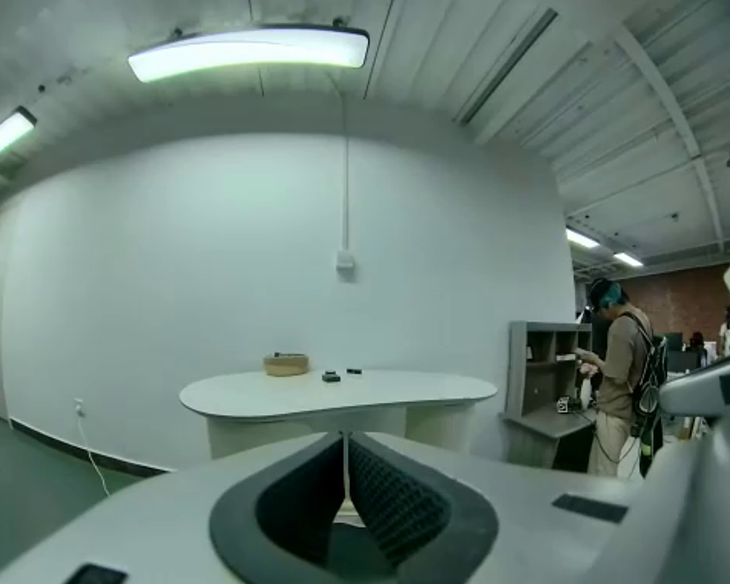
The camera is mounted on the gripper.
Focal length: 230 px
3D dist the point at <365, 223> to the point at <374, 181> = 31 cm.
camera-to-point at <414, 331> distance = 135 cm.
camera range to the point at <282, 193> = 131 cm.
